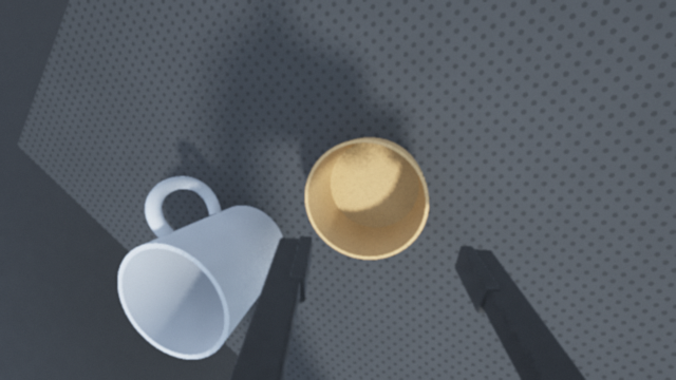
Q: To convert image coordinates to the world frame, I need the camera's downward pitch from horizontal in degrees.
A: 70°
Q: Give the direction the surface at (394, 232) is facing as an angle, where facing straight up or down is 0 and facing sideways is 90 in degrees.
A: 85°
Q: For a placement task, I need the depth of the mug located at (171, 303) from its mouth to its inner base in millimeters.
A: 91 mm
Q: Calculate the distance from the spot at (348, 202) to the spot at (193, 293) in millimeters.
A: 159 mm
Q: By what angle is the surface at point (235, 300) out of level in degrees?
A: 88°
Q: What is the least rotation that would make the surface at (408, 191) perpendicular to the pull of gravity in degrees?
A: 0°
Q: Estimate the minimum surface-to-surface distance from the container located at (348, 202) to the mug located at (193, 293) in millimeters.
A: 58 mm
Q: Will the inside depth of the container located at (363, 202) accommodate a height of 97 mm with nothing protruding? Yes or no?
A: no
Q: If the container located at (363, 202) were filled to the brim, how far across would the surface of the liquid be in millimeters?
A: 78 mm
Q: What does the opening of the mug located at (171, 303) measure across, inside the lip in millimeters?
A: 82 mm
